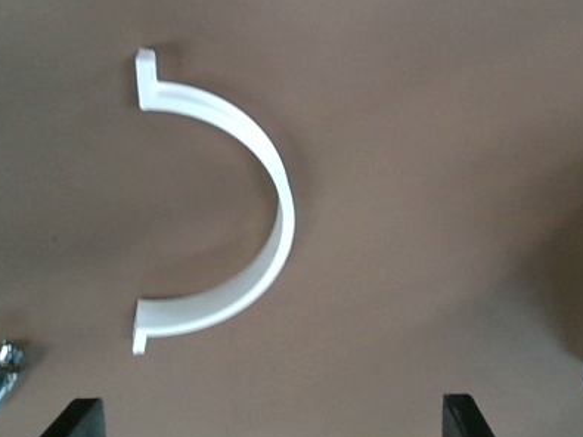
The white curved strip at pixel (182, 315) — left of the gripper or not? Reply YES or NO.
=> YES
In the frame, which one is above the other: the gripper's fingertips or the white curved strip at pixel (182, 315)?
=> the white curved strip at pixel (182, 315)
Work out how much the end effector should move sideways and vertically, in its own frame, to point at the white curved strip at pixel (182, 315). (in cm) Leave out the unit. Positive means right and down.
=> [-7.5, 3.6]
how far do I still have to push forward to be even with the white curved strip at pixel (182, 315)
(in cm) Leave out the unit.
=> 20.6
